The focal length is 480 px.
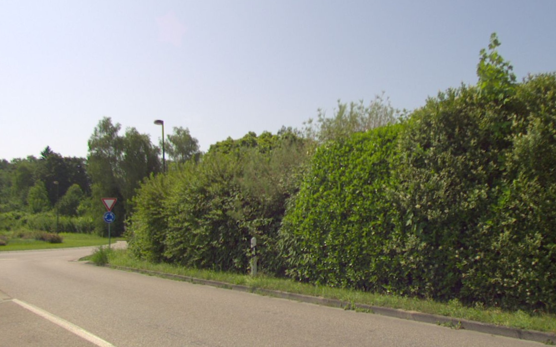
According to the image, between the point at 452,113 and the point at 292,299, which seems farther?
the point at 292,299

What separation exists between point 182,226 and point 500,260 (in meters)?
9.53

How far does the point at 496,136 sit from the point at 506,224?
4.60 feet

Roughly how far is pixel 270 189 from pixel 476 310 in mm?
6362

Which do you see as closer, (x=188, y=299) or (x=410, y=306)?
(x=410, y=306)

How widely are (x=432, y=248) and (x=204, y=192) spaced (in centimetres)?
789

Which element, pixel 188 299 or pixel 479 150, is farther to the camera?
pixel 188 299

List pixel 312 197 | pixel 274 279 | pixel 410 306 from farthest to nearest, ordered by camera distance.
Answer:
pixel 274 279, pixel 312 197, pixel 410 306

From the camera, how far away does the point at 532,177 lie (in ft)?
23.3

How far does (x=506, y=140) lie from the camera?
7.81 metres

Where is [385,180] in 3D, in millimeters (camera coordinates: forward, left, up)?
(9255, -2069, -138)

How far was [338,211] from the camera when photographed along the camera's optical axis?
1008cm

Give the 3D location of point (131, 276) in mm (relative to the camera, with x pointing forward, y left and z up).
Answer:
(16779, 5099, -3502)

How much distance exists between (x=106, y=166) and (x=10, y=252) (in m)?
39.5

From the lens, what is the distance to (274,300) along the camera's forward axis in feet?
32.9

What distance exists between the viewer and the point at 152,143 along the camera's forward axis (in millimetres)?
80957

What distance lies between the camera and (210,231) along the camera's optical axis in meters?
13.7

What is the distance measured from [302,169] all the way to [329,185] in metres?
3.01

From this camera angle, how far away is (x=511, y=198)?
23.9 ft

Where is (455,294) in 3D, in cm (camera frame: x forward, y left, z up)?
(788, -297, -197)

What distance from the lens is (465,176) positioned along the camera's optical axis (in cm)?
776

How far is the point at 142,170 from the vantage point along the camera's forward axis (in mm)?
78189

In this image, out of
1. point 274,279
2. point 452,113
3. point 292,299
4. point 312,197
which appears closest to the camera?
point 452,113
